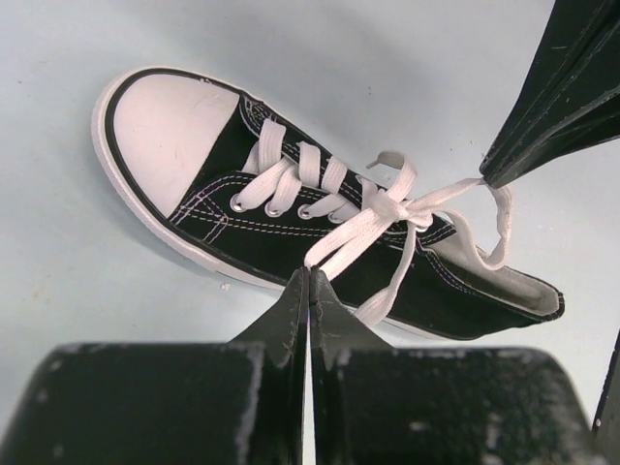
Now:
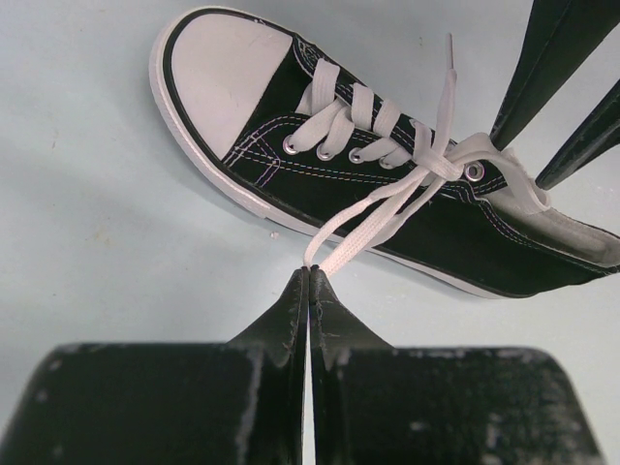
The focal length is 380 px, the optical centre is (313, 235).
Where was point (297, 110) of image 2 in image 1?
[244, 170]
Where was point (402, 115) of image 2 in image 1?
[349, 172]
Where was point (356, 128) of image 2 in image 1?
[304, 186]
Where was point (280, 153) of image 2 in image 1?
[227, 211]
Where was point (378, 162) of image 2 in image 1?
[327, 217]
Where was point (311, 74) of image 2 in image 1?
[257, 134]
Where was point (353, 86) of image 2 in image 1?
[299, 145]
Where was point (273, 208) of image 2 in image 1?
[223, 263]
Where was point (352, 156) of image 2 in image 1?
[301, 212]
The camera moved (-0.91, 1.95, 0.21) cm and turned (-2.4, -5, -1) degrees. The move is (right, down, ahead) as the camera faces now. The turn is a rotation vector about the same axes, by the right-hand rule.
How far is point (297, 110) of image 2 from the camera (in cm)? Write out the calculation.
In image 1: (244, 170)
Lens distortion: small
Without the rotation = (244, 170) rotated by (2.4, 5, 1) degrees = (279, 153)
Parallax in y = 153 - 110 = 43 px
Pixels from centre = 153 - 235 = -82 px
Depth = (focal length * move down - pixels from centre * move ahead) / parallax = (380 * 1.95 - (-82) * 0.21) / 43 = (741 - (-17.22)) / 43 = 758.22 / 43 = 17.6 cm
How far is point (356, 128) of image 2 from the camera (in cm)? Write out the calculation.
In image 1: (304, 186)
Lens distortion: small
Without the rotation = (304, 186) rotated by (2.4, 5, 1) degrees = (338, 170)
Parallax in y = 170 - 128 = 42 px
Pixels from centre = 170 - 235 = -65 px
Depth = (focal length * move down - pixels from centre * move ahead) / parallax = (380 * 1.95 - (-65) * 0.21) / 42 = (741 - (-13.65)) / 42 = 754.65 / 42 = 18.0 cm
